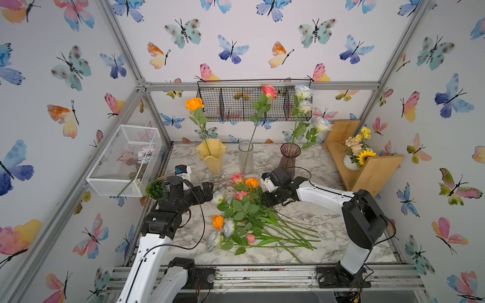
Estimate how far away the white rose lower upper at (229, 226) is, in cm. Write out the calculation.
Edges: (229, 216), (229, 237)
True size: about 8.8 cm
Size in pixels = 237 - 216 = 21 px
Focal length: about 190 px
Depth = focal length * true size / size in pixels = 190 * 8.8 / 21 = 79.6 cm
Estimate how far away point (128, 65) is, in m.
0.855
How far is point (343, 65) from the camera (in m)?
0.898
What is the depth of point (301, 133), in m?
0.892
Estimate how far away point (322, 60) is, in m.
0.893
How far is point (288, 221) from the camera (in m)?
0.900
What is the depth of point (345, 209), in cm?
48.2
